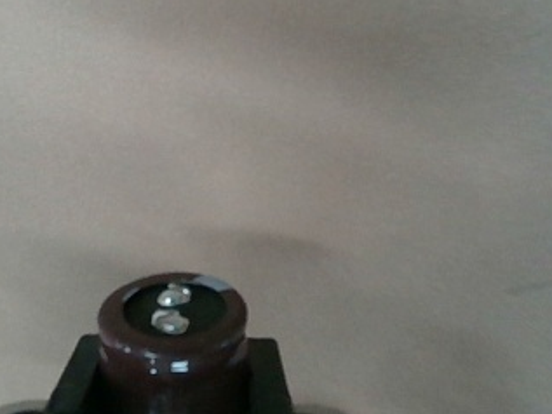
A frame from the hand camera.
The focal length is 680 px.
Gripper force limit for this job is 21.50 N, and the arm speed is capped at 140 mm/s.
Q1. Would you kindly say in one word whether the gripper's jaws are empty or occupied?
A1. Occupied

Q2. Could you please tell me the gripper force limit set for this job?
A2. The gripper force limit is 21.50 N.

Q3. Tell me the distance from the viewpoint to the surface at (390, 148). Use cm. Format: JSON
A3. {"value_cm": 17.6}

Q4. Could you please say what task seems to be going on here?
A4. Gripping an electronic component

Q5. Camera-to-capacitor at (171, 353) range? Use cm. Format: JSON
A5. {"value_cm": 12.8}

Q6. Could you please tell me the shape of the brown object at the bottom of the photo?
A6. A short cylinder

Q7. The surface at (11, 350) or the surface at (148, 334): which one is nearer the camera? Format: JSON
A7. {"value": "surface at (148, 334)"}

